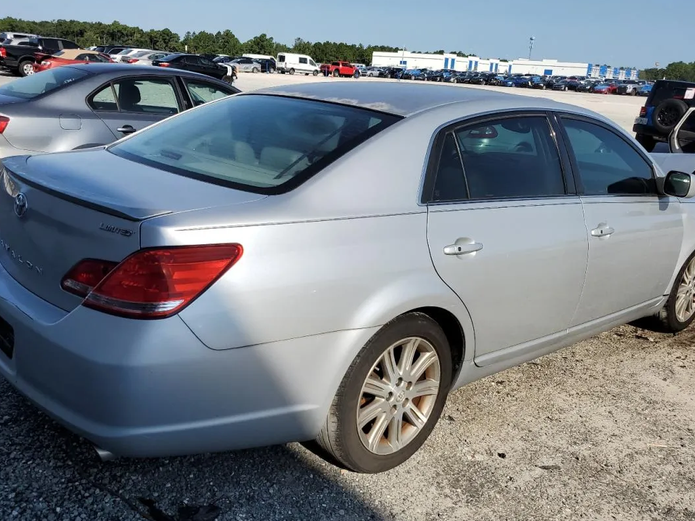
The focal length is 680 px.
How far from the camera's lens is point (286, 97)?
3.50m

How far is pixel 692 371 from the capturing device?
4417mm

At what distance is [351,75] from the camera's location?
6552cm

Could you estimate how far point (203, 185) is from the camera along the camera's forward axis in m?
2.61

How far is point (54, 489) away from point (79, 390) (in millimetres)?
597

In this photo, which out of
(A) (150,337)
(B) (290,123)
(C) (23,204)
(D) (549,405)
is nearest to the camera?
(A) (150,337)

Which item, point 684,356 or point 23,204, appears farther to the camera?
point 684,356

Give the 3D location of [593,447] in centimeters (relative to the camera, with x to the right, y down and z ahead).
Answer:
(121, 92, 338)

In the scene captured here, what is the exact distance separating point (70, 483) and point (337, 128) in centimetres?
183

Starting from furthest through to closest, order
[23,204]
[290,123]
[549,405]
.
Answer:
[549,405]
[290,123]
[23,204]

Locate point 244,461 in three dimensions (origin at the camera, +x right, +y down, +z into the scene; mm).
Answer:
(-445, 869, 2944)

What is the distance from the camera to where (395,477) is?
2971 mm

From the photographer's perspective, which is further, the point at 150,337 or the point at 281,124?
the point at 281,124

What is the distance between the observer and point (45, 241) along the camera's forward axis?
249 centimetres

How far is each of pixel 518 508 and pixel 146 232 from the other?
188 centimetres

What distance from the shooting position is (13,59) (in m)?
28.2

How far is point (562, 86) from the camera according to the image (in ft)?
254

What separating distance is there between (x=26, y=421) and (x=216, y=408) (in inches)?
47.5

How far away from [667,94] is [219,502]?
15762 mm

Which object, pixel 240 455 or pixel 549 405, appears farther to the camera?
pixel 549 405

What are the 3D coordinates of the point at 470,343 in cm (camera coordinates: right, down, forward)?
(56, 38, 314)

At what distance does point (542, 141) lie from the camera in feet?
11.9

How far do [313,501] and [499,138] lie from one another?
1.92 metres
